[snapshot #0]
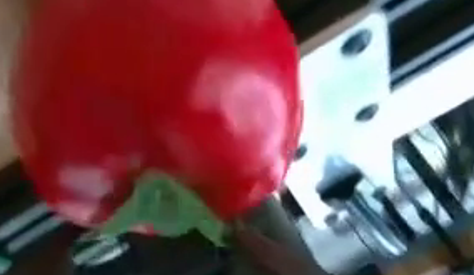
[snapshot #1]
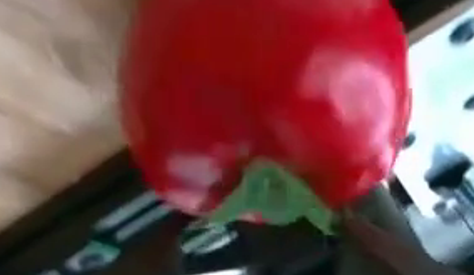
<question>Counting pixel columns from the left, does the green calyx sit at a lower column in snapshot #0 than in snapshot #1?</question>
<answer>Yes.</answer>
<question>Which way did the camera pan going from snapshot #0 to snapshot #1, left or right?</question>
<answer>Left.</answer>
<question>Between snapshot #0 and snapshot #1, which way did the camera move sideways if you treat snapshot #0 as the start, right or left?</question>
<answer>Left.</answer>
